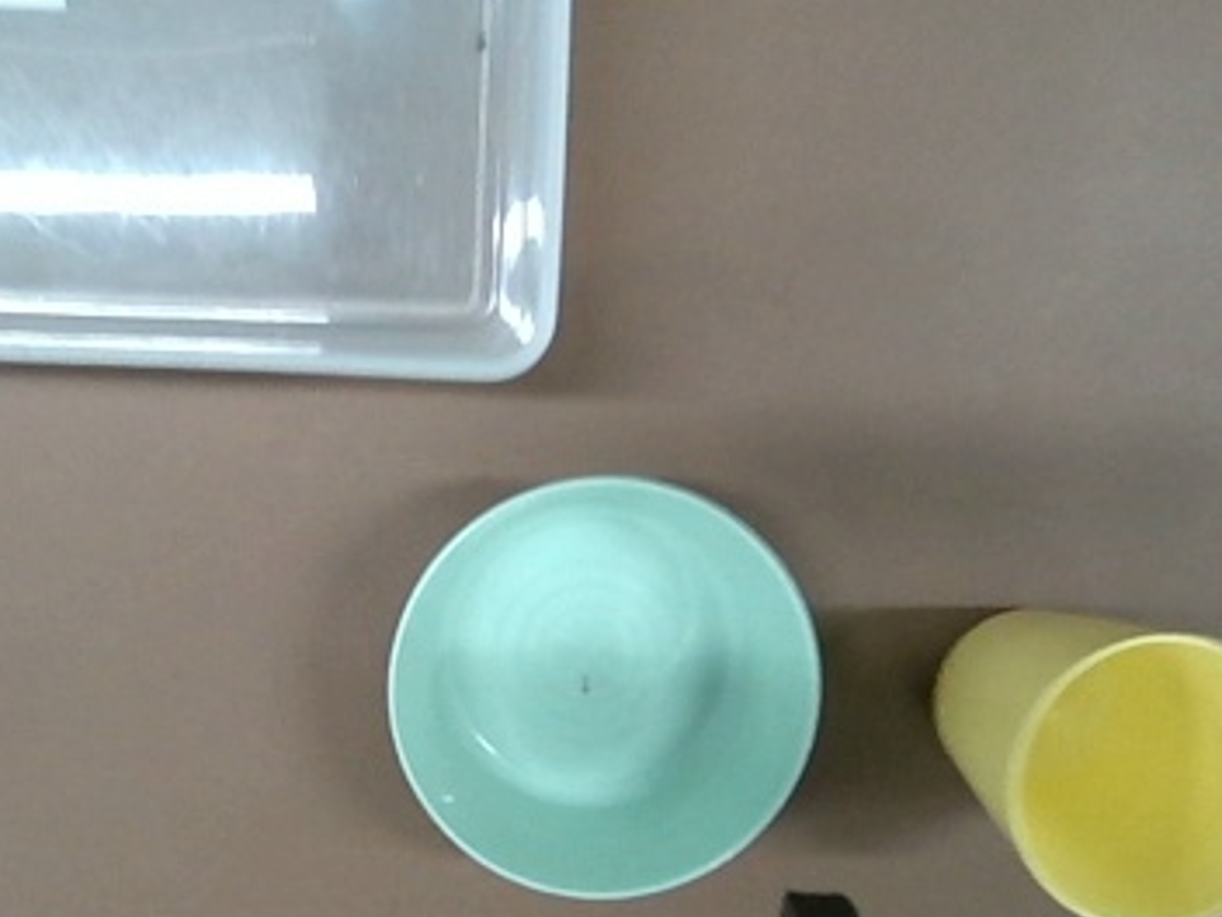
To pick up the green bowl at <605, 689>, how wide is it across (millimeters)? I'd estimate 122 millimeters.
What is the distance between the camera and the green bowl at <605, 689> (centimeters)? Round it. Roughly 42 centimeters.
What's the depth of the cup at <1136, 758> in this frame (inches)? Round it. The camera is 15 inches from the cup at <1136, 758>.
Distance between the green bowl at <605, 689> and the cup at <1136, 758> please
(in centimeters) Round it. I'd say 16 centimeters.
